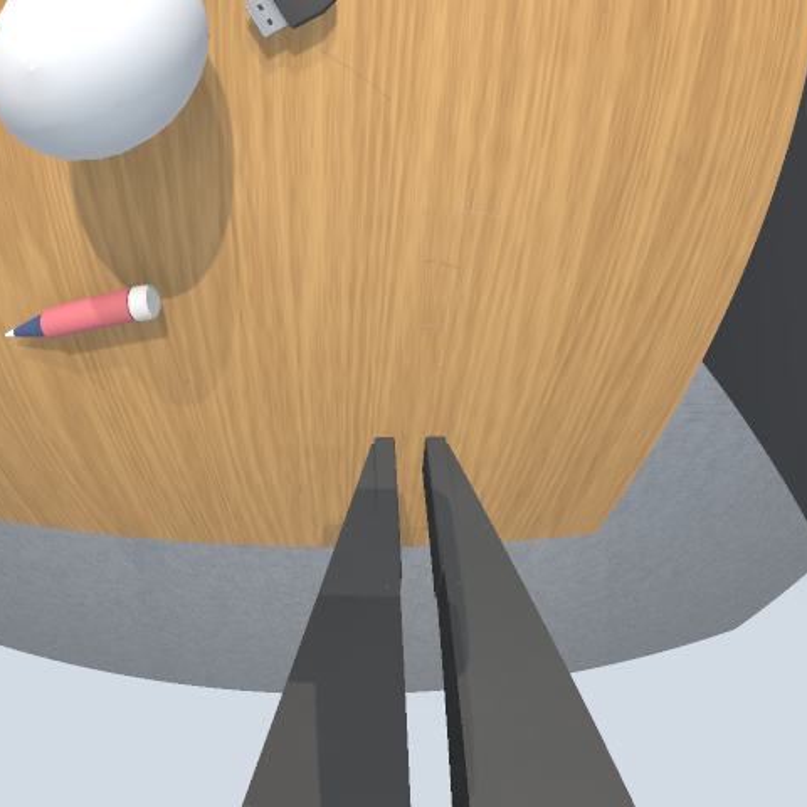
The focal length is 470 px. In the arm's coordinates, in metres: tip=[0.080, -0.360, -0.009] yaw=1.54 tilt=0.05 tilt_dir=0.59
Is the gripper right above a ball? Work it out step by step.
Ball: pixel (93, 71)
Where the gripper would land: (389, 293)
Error right in the image ≈ -0.072 m
Error up in the image ≈ 0.102 m
Image right, in the arm's axes = (cos(yaw), sin(yaw)) = (cos(1.54), sin(1.54)) = (0.031, 1.000)
Image up, in the arm's axes = (-sin(yaw), cos(yaw)) = (-1.000, 0.031)
Move = error right * image right + error up * image up = -0.072 * (0.031, 1.000) + 0.102 * (-1.000, 0.031) = (-0.104, -0.069) m
Target = tip + move = (0.080, -0.360) + (-0.104, -0.069) = (-0.024, -0.429) m
Length of the move = sqrt((-0.104)^2 + (-0.069)^2) = 0.125 m
Lined up (within 0.02 m)? 0.125 >= 0.02, so no
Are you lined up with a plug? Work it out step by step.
Plug: pixel (284, 12)
Where the gripper would land: (389, 293)
Error right in the image ≈ -0.034 m
Error up in the image ≈ 0.112 m
Image right, in the arm's axes = (cos(yaw), sin(yaw)) = (cos(1.54), sin(1.54)) = (0.031, 1.000)
Image up, in the arm's axes = (-sin(yaw), cos(yaw)) = (-1.000, 0.031)
Move = error right * image right + error up * image up = -0.034 * (0.031, 1.000) + 0.112 * (-1.000, 0.031) = (-0.113, -0.031) m
Target = tip + move = (0.080, -0.360) + (-0.113, -0.031) = (-0.033, -0.391) m
Length of the move = sqrt((-0.113)^2 + (-0.031)^2) = 0.117 m
Lined up (within 0.02 m)? 0.117 >= 0.02, so no
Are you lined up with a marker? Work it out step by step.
Marker: pixel (93, 313)
Where the gripper would land: (389, 293)
Error right in the image ≈ -0.126 m
Error up in the image ≈ 0.008 m (as if seen from straight overhead; perspective puts the point's pixel below the landing spot)
Image right, in the arm's axes = (cos(yaw), sin(yaw)) = (cos(1.54), sin(1.54)) = (0.031, 1.000)
Image up, in the arm's axes = (-sin(yaw), cos(yaw)) = (-1.000, 0.031)
Move = error right * image right + error up * image up = -0.126 * (0.031, 1.000) + 0.008 * (-1.000, 0.031) = (-0.012, -0.126) m
Target = tip + move = (0.080, -0.360) + (-0.012, -0.126) = (0.068, -0.486) m
Length of the move = sqrt((-0.012)^2 + (-0.126)^2) = 0.127 m
Lined up (within 0.02 m)? 0.127 >= 0.02, so no
